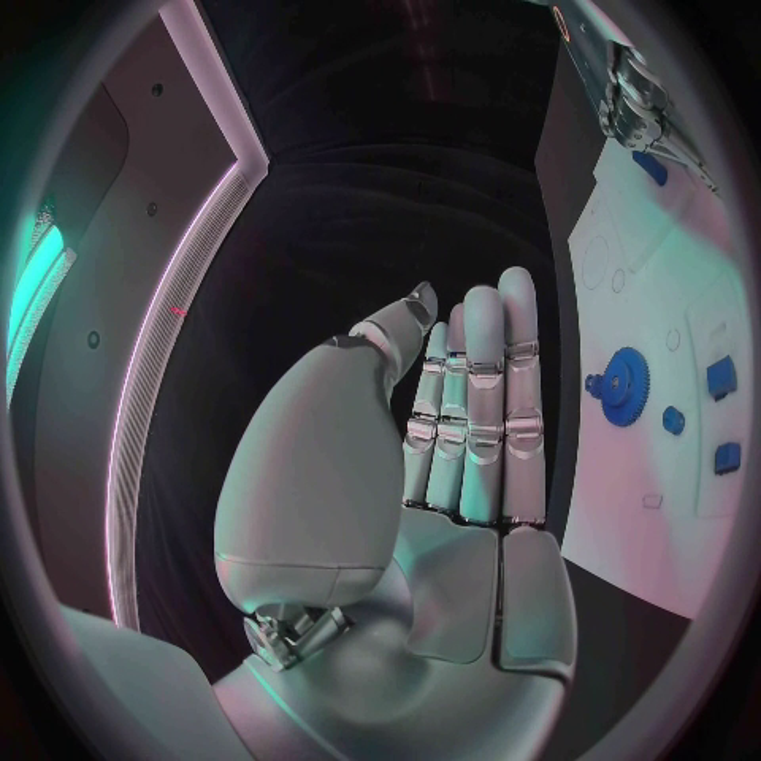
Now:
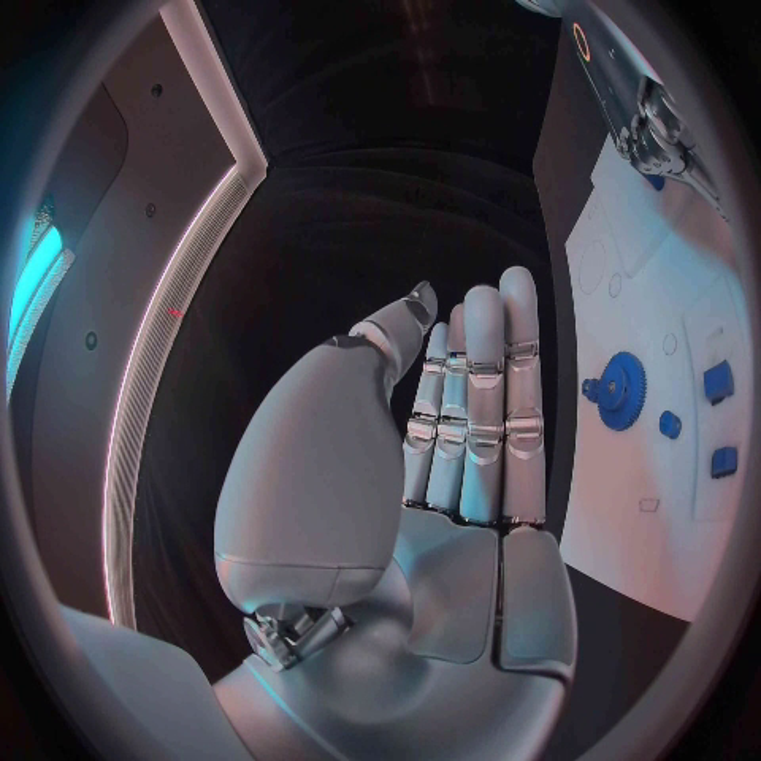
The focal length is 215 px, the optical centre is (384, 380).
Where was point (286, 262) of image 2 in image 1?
[288, 259]
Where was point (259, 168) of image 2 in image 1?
[260, 166]
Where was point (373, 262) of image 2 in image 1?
[375, 258]
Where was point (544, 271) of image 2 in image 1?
[547, 268]
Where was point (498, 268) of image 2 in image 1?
[498, 268]
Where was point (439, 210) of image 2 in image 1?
[442, 205]
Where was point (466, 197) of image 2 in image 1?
[469, 193]
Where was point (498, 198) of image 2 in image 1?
[501, 194]
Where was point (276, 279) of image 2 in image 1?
[278, 276]
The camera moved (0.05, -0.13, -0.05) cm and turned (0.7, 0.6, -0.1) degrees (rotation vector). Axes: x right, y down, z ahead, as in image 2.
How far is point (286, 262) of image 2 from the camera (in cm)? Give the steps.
In image 1: (288, 259)
Lens distortion: too large to triangulate
Depth ≈ 83.3 cm
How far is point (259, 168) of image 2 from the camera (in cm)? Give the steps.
In image 1: (260, 166)
Lens distortion: too large to triangulate
Depth ≈ 121.5 cm
